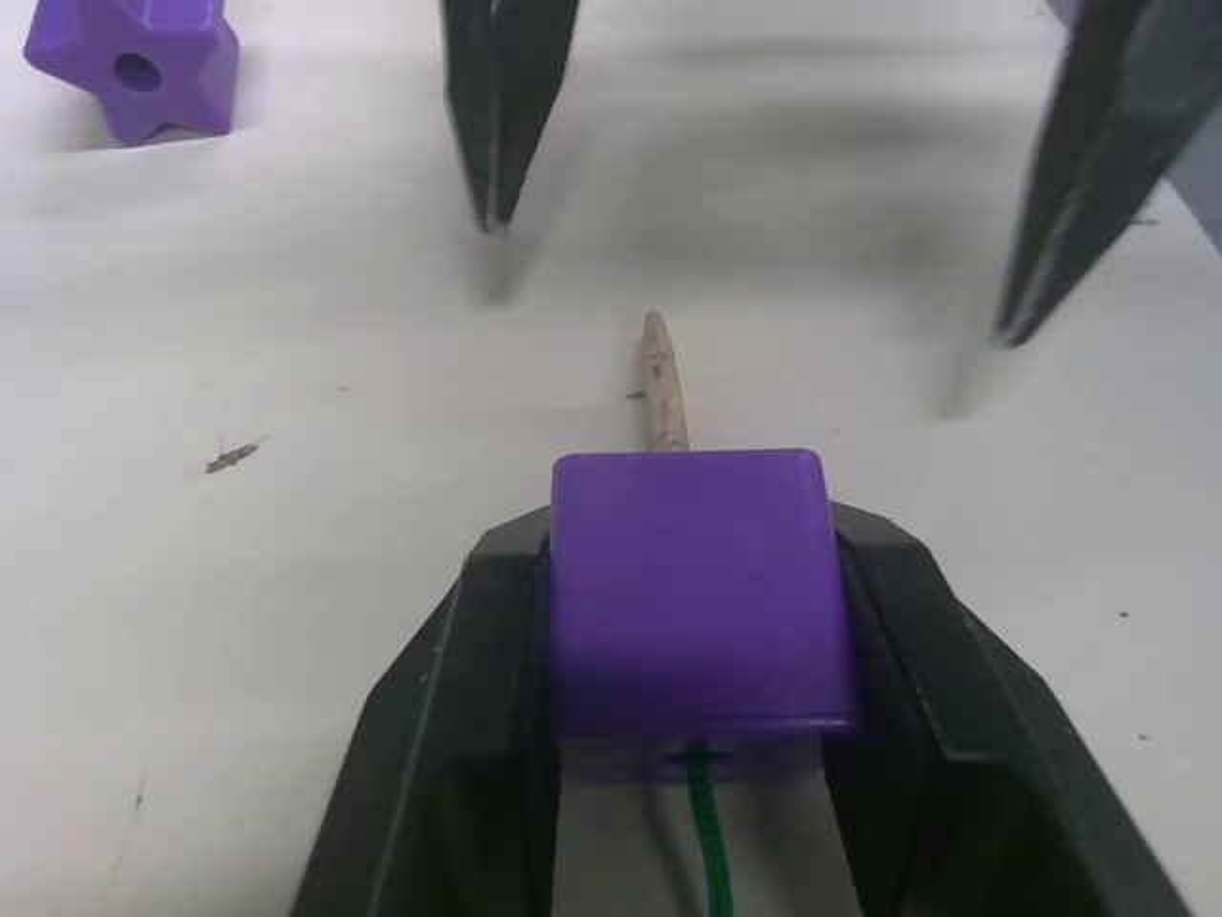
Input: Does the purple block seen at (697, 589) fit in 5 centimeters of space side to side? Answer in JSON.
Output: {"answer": true}
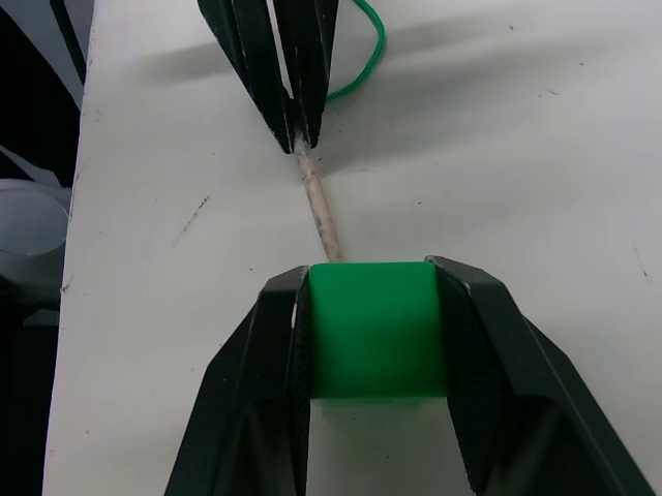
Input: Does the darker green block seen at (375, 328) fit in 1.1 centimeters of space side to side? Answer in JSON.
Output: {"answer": false}
